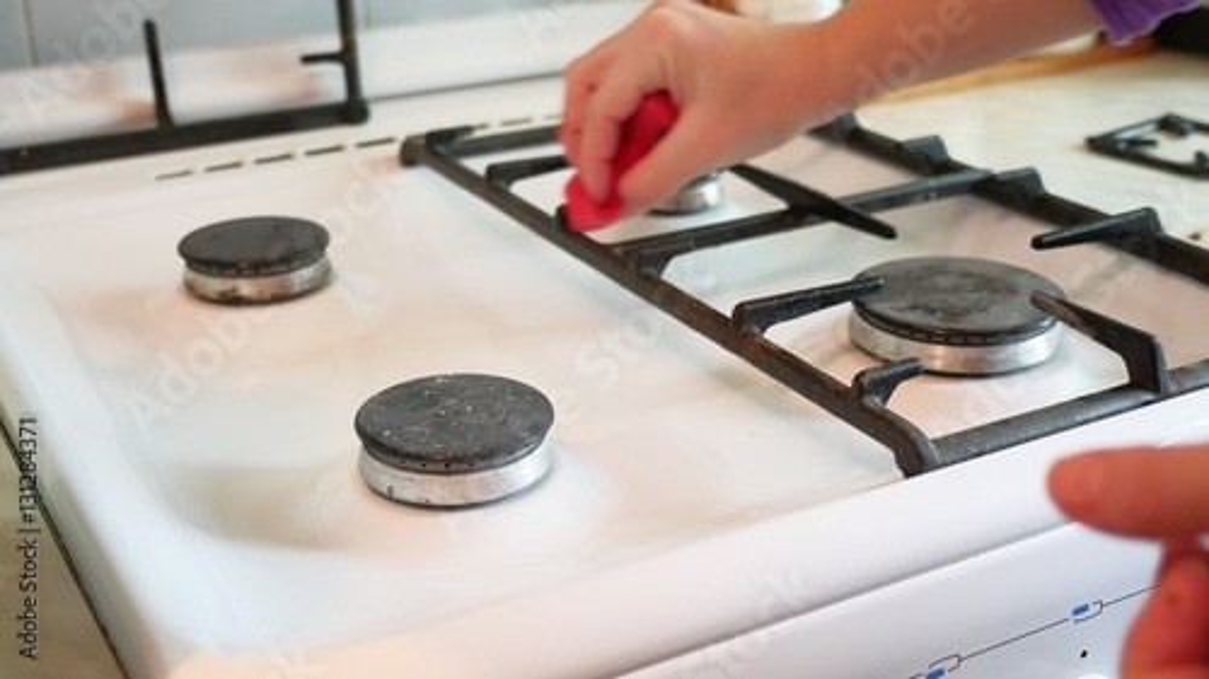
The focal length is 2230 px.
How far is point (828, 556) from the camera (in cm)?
87.8
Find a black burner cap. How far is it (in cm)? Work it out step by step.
Location: (956, 300)
Edges: (854, 300), (1062, 296)
Size in the image = √((1062 - 854)² + (300 - 296)²) = 208 px
True size ≈ 9.9 cm
Depth = focal length · true size / size in the image = 2230 · 9.9 / 208 = 106.1 cm
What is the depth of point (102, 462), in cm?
93.7
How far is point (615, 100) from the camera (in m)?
0.971
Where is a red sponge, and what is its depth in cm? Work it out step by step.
Location: (622, 163)
Edges: (574, 230), (668, 97)
Size in the image = √((668 - 574)² + (230 - 97)²) = 163 px
True size ≈ 7.2 cm
Depth = focal length · true size / size in the image = 2230 · 7.2 / 163 = 98.5 cm
